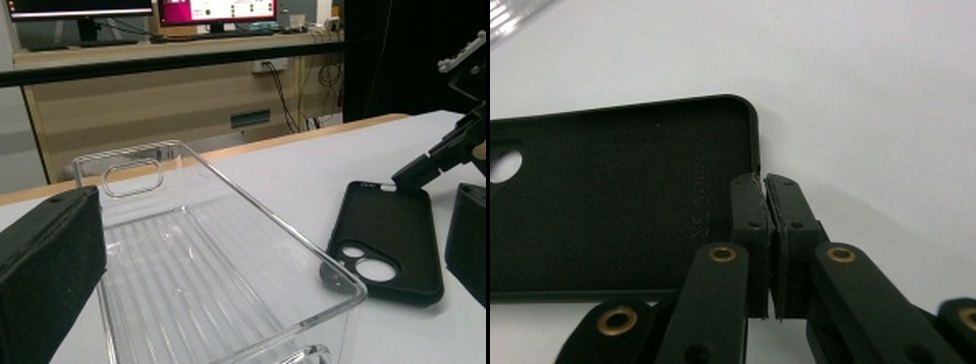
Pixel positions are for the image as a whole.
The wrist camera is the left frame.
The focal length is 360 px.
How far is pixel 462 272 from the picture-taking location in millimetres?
87

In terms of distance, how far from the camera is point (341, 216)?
33.0 cm

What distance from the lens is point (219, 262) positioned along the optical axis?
0.938 ft

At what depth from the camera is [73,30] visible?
1.86 m

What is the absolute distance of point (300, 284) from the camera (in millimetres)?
191

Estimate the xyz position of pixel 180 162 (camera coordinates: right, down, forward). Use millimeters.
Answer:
(-61, -19, 348)

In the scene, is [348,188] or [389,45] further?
[389,45]

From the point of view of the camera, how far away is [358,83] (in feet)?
5.10

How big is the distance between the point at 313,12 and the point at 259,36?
1709 millimetres

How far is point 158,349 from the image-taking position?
8.38 inches

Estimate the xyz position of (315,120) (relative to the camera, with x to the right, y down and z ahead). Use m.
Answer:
(0.377, -0.319, 1.868)

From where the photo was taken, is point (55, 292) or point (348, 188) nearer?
point (55, 292)

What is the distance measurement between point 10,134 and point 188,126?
676 mm

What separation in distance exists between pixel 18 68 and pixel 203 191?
121.0cm

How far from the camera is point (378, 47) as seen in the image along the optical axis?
4.803 feet

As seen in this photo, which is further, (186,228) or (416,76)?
(416,76)

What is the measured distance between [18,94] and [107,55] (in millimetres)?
336

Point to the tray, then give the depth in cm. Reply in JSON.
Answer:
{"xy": [216, 259], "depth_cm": 29.1}
